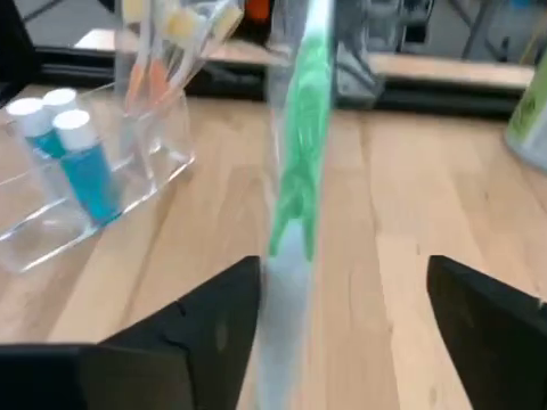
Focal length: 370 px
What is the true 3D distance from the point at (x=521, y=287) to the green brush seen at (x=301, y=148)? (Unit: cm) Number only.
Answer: 28.7
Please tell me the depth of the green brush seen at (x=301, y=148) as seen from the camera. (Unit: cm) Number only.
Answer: 9.4
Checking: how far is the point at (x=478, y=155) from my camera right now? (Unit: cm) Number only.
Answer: 41.1
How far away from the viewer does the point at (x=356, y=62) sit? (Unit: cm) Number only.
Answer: 46.3
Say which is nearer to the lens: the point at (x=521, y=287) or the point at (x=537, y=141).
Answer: point at (x=521, y=287)
